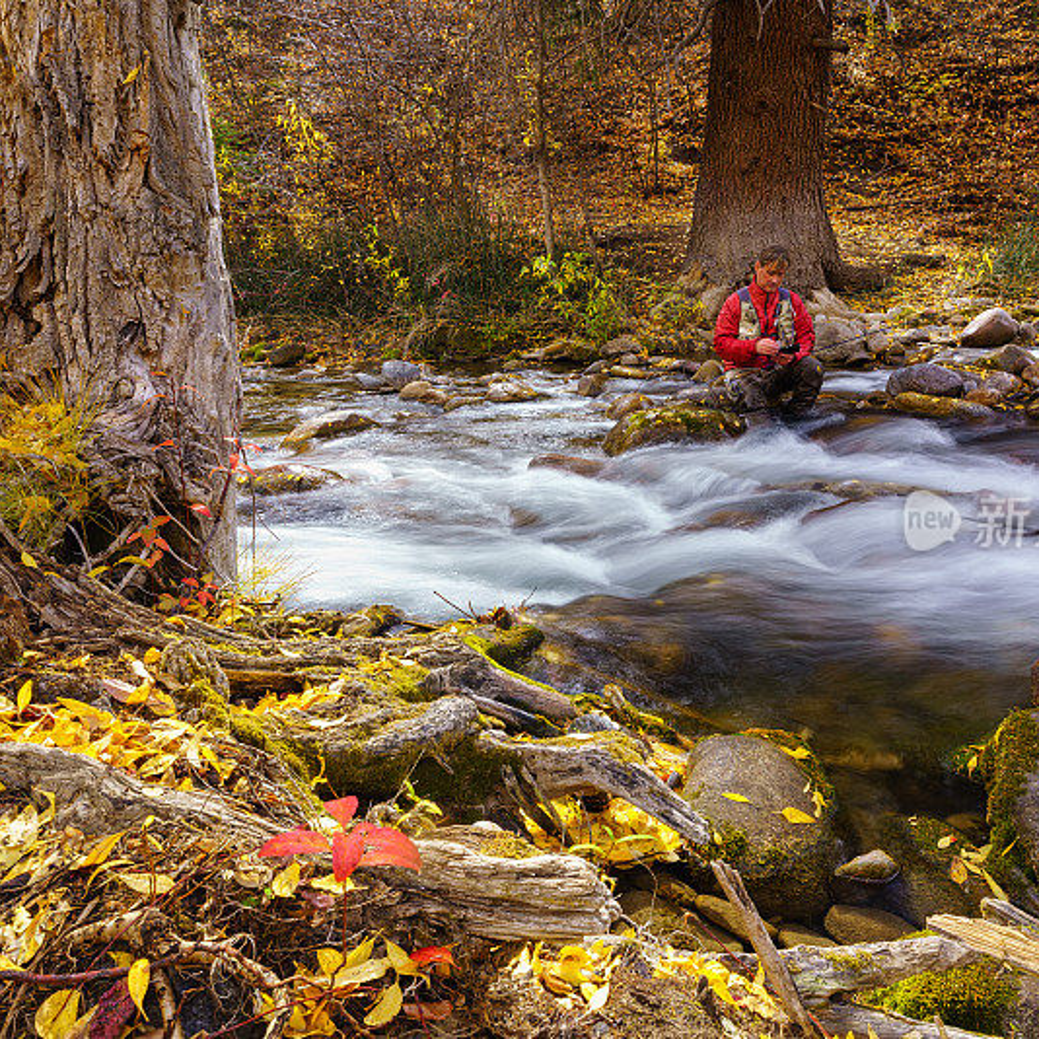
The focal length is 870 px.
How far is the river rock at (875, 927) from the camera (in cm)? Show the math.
Edge pixels: (823, 920), (916, 931)
Physical size ≈ 28.5 cm
Size in the image = √((916 − 823)² + (931 − 920)²) = 94 px
Distance from the camera = focal length × physical size / size in the image = 870 × 28.5 / 94 = 263.8 cm
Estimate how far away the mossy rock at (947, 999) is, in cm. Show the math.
Edge pixels: (856, 995), (1003, 1026)
Physical size ≈ 33.4 cm
Size in the image = √((1003 − 856)² + (1026 − 995)²) = 150 px
Distance from the camera = focal length × physical size / size in the image = 870 × 33.4 / 150 = 193.7 cm
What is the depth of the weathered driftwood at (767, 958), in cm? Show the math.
Edge pixels: (719, 859), (810, 1038)
Physical size ≈ 40.6 cm
Size in the image = √((810 − 719)² + (1038 − 859)²) = 201 px
Distance from the camera = focal length × physical size / size in the image = 870 × 40.6 / 201 = 175.7 cm
